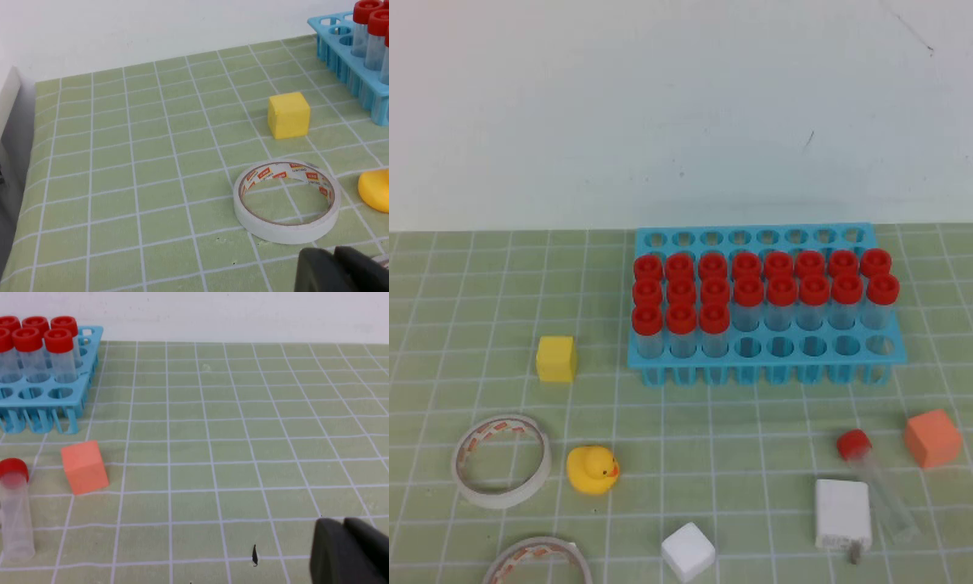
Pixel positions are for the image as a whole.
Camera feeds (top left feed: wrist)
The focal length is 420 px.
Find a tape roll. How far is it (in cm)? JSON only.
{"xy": [285, 225], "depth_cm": 37.1}
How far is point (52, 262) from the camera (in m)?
0.40
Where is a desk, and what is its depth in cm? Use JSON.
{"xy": [140, 208], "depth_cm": 43.8}
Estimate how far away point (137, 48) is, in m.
0.68
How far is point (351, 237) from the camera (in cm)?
37.4
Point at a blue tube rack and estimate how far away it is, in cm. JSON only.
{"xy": [341, 62], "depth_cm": 56.0}
